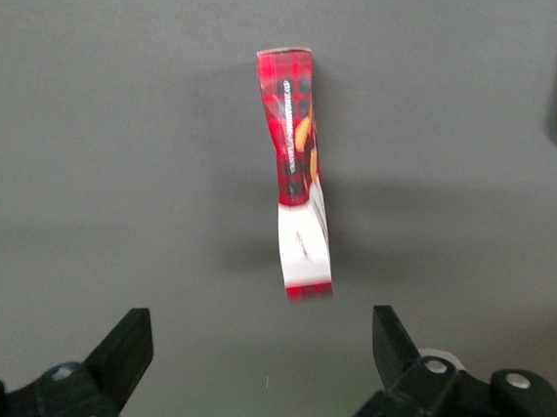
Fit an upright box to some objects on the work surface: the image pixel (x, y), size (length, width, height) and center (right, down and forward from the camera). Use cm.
1. red shortbread packet: [284, 74]; [21.4, 4.6, 8.7]; [1.7, -3.5, 35.7] cm

